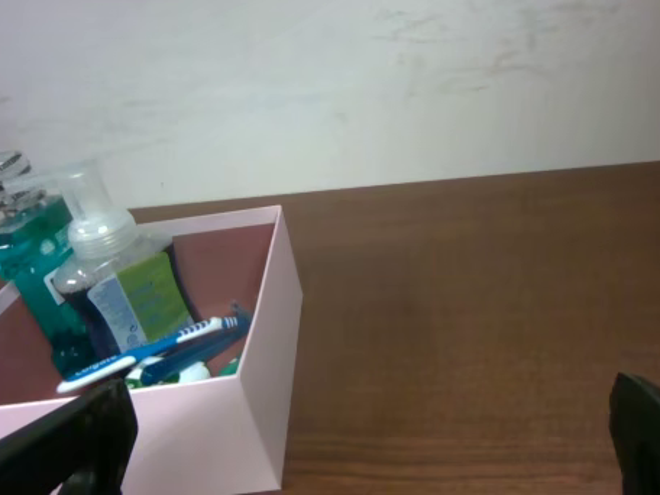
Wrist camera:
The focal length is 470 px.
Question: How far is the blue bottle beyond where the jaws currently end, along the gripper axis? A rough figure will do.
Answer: 8 inches.

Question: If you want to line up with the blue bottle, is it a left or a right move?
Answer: Left.

